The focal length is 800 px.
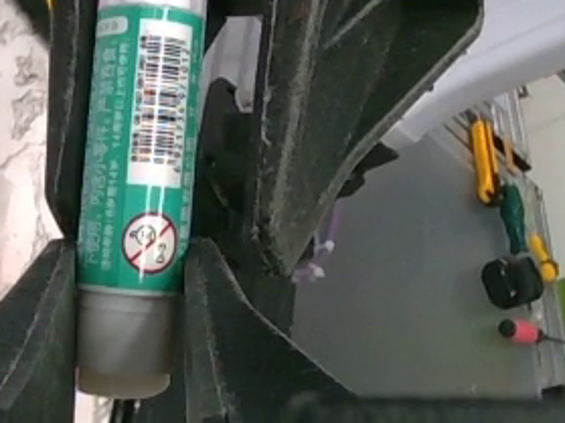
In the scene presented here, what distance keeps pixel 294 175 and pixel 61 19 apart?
0.052 meters

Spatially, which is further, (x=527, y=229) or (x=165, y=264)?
(x=527, y=229)

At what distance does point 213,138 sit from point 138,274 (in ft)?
1.627

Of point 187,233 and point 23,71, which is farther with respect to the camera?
point 23,71

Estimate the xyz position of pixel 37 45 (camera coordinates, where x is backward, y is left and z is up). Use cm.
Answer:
(-52.8, 16.9, 11.5)

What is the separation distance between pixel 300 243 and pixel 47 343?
0.163 ft

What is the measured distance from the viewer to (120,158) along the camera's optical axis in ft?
0.428

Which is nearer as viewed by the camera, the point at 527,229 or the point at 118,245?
the point at 118,245

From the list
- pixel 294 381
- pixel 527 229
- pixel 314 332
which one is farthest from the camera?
pixel 527 229

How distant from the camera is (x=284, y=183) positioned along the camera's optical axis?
0.124 meters

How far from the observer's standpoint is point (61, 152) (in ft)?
0.444

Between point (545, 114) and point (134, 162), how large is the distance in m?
3.092

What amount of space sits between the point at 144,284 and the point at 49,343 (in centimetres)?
3.8

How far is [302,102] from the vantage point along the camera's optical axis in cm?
12.5

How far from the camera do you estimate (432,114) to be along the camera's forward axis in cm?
51.0

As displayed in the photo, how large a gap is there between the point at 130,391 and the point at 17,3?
1.509 ft

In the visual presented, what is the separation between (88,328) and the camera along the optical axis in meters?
0.105

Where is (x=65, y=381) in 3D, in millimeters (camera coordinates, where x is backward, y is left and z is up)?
(-86, 24, -19)

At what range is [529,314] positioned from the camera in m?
0.946

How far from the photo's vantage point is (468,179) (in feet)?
3.218

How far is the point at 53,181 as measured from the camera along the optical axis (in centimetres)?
13.6

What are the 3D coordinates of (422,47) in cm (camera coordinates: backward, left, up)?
(-16.3, -2.8, 3.3)

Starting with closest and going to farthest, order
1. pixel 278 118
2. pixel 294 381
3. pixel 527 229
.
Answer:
pixel 294 381
pixel 278 118
pixel 527 229
